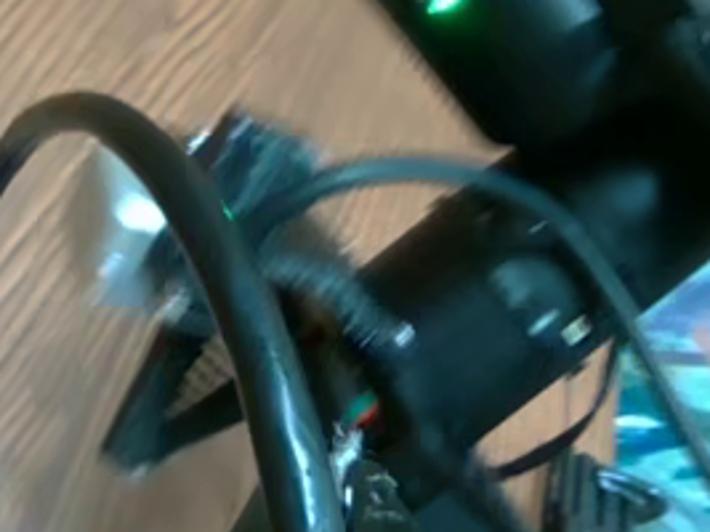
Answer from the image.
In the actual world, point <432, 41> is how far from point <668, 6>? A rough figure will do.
Straight-line distance, point <432, 41> to point <668, 6>: 0.05 m.

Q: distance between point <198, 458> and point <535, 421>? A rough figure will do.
The segment joining point <198, 458> and point <535, 421> has a length of 0.25 m.

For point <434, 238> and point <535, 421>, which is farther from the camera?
Of point <434, 238> and point <535, 421>, the camera is farther from point <535, 421>.

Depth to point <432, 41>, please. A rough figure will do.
The distance between the lens and point <432, 41> is 0.20 m.

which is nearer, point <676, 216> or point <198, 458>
Between point <676, 216> and point <198, 458>, the one that comes first in depth is point <676, 216>.

